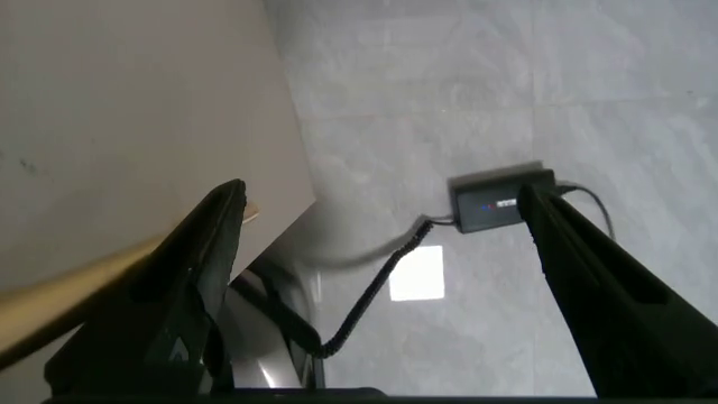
The distance from the spot at pixel (319, 272) to the black adapter at (500, 202) is 40 centimeters.
Seen from the camera, the black adapter at (500, 202) lies at a depth of 71 centimeters.
The depth at the spot at pixel (641, 19) is 70 centimeters.
distance from the spot at pixel (643, 226) to the spot at pixel (336, 113) is roughly 70 centimeters
